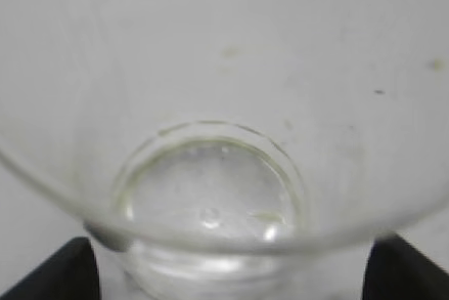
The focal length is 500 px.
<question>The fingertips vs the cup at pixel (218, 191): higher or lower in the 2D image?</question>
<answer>Lower</answer>
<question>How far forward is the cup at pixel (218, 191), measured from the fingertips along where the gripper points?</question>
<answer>Approximately 3.4 cm</answer>
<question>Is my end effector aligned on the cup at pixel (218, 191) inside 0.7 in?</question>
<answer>Yes</answer>
